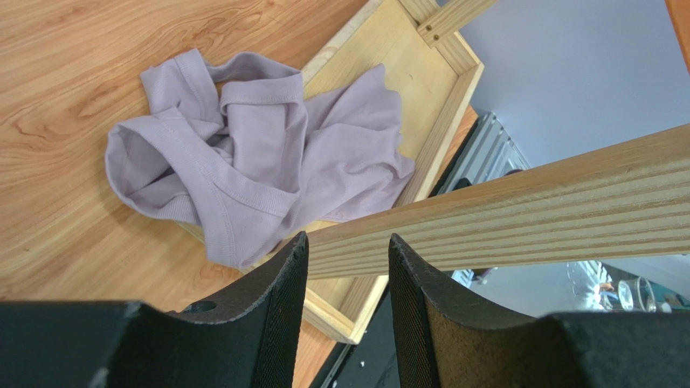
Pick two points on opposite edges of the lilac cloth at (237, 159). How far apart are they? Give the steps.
Actual span ≈ 37.5 cm
Edges: (107, 147), (410, 176)
Apparent span = √((410 - 107)² + (176 - 147)²) = 304 px
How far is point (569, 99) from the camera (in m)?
0.653
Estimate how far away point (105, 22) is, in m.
0.353
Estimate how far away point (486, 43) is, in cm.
66.9
